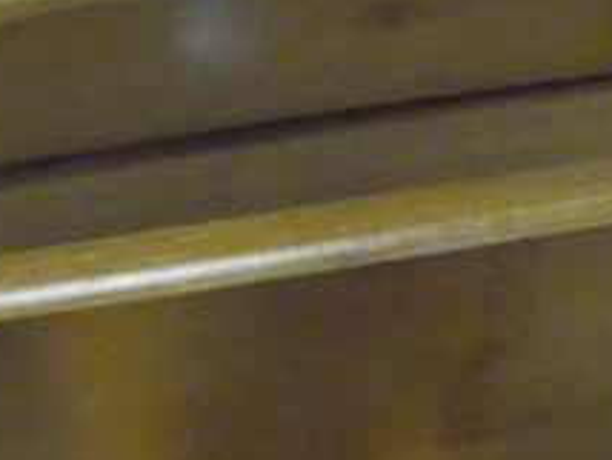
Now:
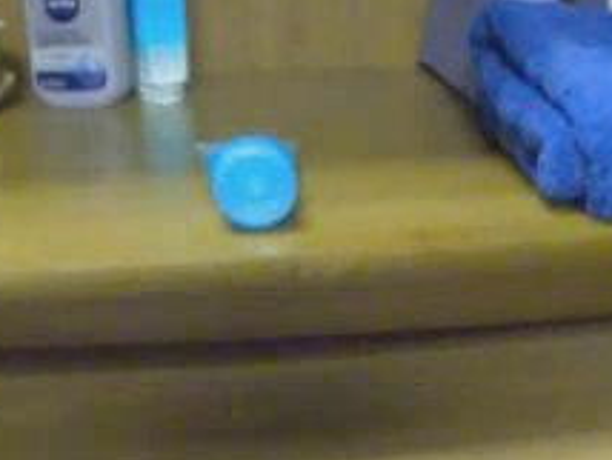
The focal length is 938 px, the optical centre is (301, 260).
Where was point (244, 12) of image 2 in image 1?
out of view
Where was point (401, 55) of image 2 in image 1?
out of view
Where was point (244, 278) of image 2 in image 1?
out of view
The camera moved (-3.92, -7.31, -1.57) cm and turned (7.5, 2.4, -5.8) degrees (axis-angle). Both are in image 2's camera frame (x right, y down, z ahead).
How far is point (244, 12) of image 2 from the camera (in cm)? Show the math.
In image 1: out of view, so can't triangulate
Estimated depth ≈ 66.4 cm
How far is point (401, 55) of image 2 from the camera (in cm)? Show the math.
In image 1: out of view, so can't triangulate
Estimated depth ≈ 69.1 cm
